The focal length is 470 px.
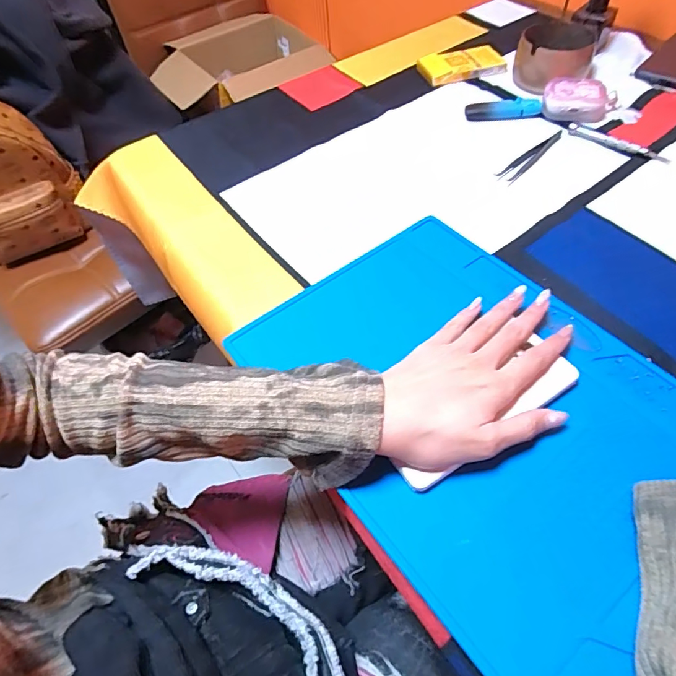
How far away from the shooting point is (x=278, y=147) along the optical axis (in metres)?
0.522

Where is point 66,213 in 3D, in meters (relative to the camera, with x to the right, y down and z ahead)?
(-0.504, -0.232, 0.871)

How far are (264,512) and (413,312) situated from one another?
0.778 feet

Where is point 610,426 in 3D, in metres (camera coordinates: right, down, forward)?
(0.180, 0.059, 0.311)

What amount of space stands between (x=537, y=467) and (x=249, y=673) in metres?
0.237

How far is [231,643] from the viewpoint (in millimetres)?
329

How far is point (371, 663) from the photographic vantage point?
0.384 metres

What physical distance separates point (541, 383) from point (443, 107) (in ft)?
1.627

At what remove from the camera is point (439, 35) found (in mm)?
667

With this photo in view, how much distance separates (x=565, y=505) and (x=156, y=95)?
1116mm

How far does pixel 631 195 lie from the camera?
456 millimetres

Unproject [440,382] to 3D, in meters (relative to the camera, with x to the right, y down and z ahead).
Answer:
(0.065, 0.028, 0.295)

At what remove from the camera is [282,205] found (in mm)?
752

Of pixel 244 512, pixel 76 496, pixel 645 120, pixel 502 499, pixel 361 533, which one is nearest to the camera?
pixel 502 499

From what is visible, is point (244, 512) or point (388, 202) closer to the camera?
point (244, 512)

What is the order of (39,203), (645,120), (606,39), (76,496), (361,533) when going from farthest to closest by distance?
(76,496), (39,203), (606,39), (645,120), (361,533)

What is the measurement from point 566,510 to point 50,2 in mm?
1129

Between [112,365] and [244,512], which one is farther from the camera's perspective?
[244,512]

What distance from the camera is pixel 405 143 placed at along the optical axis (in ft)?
2.298

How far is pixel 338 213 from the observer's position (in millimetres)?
769

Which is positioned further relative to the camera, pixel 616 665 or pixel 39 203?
pixel 39 203

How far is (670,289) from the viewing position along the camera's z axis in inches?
14.89

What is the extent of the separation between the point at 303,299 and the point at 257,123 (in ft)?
0.989
